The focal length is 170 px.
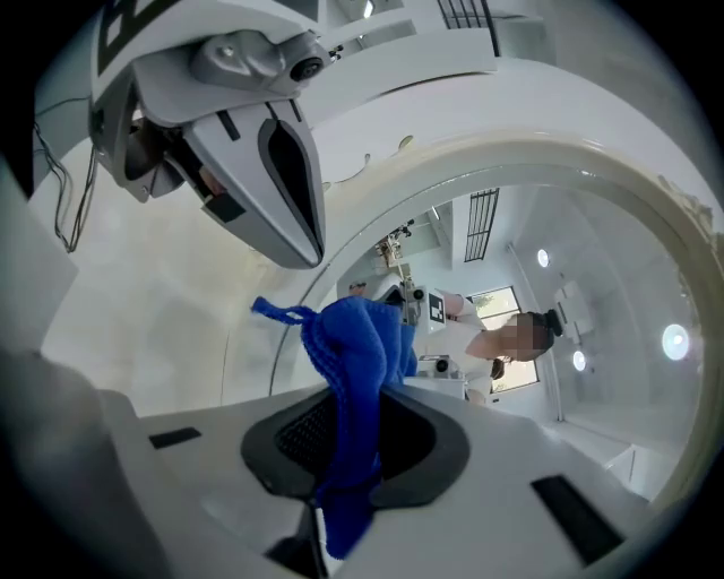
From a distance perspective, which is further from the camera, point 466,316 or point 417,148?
point 466,316

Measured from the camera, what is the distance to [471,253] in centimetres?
539.8

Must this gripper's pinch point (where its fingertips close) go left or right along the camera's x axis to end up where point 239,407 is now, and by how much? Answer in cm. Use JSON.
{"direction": "left", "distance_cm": 4.6}

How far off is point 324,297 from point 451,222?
5213 millimetres

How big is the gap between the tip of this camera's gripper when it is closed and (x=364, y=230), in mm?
153

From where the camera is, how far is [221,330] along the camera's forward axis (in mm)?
194

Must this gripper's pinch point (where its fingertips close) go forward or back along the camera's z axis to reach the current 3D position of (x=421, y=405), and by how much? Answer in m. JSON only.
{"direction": "back", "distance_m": 0.040}

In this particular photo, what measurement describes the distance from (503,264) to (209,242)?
282.87 inches

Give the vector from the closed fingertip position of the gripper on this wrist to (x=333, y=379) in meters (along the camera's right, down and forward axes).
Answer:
(-0.009, -0.006, -0.021)

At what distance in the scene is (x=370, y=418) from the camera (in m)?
0.075

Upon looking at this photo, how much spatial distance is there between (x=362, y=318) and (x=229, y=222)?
0.085 metres

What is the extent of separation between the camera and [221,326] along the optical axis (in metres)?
0.196

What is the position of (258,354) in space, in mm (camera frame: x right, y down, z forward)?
(-115, 68, 165)

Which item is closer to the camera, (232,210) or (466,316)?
(232,210)

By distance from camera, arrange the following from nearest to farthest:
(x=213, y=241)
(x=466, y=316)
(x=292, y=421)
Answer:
(x=292, y=421), (x=213, y=241), (x=466, y=316)

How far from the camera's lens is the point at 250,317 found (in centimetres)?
17.7

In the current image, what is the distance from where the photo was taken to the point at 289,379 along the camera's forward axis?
0.177m

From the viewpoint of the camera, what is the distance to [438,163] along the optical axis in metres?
0.145

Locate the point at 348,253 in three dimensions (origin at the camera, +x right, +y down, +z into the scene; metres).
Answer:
(-0.017, -0.047, 0.205)

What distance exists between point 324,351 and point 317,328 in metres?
0.014

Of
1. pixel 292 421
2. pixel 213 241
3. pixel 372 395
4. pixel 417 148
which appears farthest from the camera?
pixel 213 241

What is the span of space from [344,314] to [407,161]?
0.178m

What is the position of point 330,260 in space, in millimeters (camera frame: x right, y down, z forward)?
(-38, -38, 198)

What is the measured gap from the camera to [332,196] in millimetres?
192

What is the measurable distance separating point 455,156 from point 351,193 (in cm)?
11.9

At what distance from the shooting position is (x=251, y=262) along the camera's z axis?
24.0 centimetres

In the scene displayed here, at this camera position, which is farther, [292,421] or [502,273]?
[502,273]
